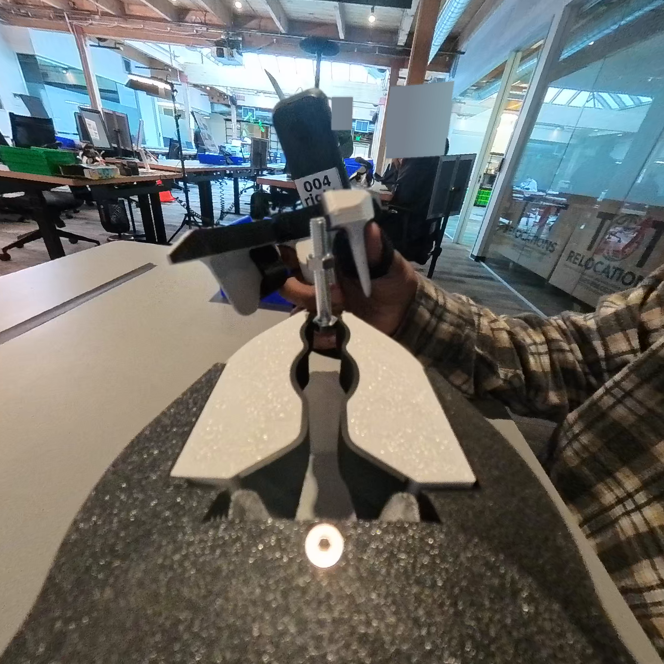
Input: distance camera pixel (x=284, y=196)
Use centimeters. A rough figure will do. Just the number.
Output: 190
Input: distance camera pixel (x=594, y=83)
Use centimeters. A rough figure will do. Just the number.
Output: 285
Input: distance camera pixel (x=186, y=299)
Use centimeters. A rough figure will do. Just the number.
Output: 49
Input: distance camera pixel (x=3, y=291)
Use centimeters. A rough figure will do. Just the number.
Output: 45
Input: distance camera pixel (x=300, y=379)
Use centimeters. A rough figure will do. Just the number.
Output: 10
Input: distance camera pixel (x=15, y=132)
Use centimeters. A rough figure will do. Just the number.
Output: 310
